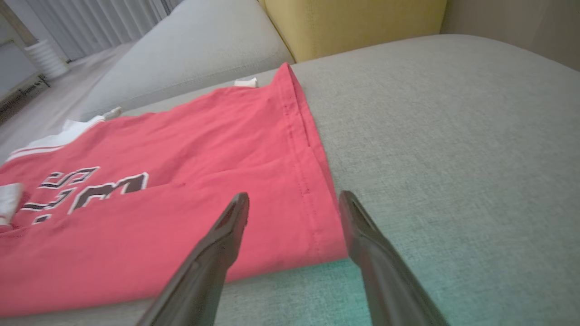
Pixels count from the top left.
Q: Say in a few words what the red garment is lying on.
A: A grey upholstered seat
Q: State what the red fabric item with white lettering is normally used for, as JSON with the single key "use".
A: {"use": "wearing"}
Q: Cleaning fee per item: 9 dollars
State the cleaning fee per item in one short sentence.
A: The cleaning fee is 9 dollars per item.
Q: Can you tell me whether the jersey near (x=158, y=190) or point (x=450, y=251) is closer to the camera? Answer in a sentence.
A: Weighing the jersey near (x=158, y=190) against point (x=450, y=251) for camera distance, the nearer is point (x=450, y=251).
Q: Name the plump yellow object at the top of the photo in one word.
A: Cushion
